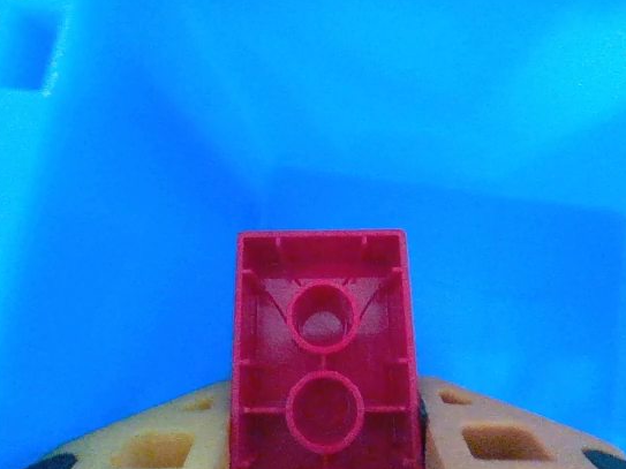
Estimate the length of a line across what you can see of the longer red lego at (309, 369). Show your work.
True size ≈ 3.1 cm
Opposite edges: (233, 369), (415, 369)
Apparent size = 415 - 233 = 182 px
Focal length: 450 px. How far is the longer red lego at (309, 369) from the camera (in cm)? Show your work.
Distance from the camera = focal length * true size / apparent size = 450 * 3.1 / 182 = 7.7 cm
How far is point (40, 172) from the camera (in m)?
0.062
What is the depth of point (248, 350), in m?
0.081
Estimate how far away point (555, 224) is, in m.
0.151
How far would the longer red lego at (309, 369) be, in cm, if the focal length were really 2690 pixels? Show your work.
Distance from the camera = focal length * true size / apparent size = 2690 * 3.1 / 182 = 45.8 cm
